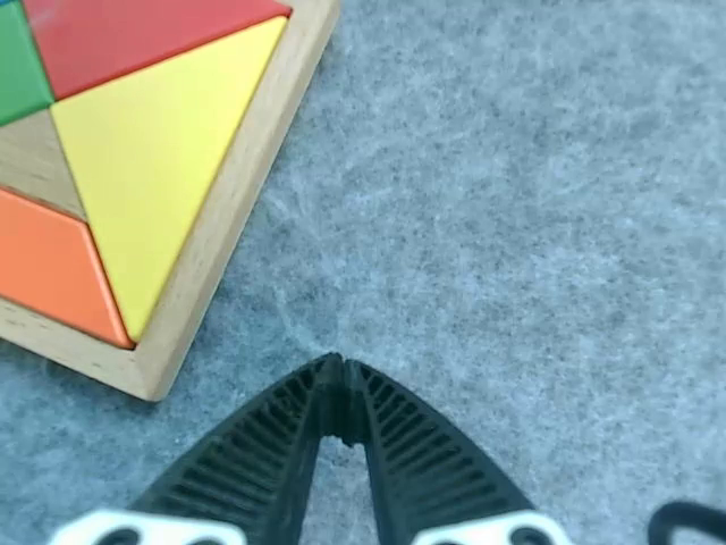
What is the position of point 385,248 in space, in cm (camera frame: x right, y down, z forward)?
(0.2, -0.7, 14.1)

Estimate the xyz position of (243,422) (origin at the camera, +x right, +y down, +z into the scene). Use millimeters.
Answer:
(-26, 29, 99)

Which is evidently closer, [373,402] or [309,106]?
[373,402]

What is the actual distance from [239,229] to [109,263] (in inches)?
1.31

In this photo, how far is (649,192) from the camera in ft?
0.467

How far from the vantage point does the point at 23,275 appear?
0.130 meters

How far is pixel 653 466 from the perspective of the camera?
0.432ft

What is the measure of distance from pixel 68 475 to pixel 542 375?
0.126 meters

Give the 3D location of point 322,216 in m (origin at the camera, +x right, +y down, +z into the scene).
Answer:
(-0.015, -0.016, 0.142)

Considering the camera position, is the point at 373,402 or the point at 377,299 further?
the point at 377,299

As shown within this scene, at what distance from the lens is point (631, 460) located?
0.132m

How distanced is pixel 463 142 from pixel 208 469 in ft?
0.345

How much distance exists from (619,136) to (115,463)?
6.38 inches

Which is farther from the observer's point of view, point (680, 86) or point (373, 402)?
point (680, 86)

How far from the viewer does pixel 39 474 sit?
0.132m

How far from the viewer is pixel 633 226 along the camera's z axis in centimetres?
14.1

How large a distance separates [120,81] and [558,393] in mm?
143

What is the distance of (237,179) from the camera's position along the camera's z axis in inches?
5.30

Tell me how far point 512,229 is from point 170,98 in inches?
3.88

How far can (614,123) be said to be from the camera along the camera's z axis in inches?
5.73

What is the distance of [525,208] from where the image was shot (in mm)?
142
